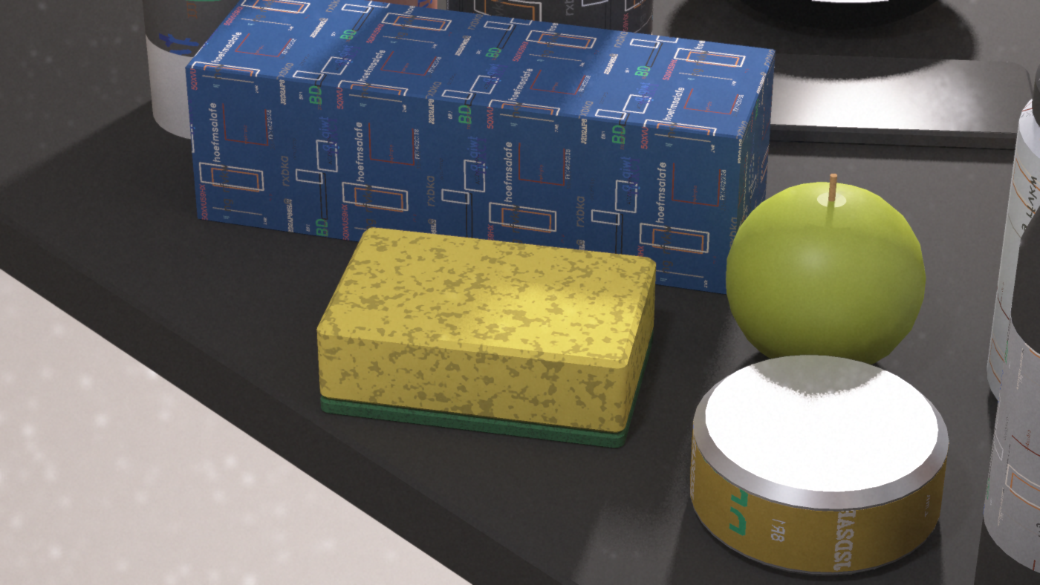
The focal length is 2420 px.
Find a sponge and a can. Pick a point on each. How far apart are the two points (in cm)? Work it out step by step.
Sponge: at (489, 337), depth ≈ 84.4 cm
Can: at (818, 465), depth ≈ 78.6 cm
Offset across the image ≈ 11.5 cm
Depth offset = 84.4 − 78.6 = 5.8 cm
Straight-line distance = √(offset across the image² + depth offset²) = √(11.5² + 5.8²) = 12.9 cm
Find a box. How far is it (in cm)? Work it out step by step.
Position in the image: (481, 131)
Edge pixels: (188, 104), (767, 174)
Apparent size = √((767 − 188)² + (174 − 104)²) = 583 px
True size ≈ 23.1 cm
Depth = focal length × true size ÷ apparent size = 2420 × 23.1 ÷ 583 = 95.9 cm
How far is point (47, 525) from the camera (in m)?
2.069
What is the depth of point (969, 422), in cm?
86.6
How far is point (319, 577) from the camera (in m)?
2.011
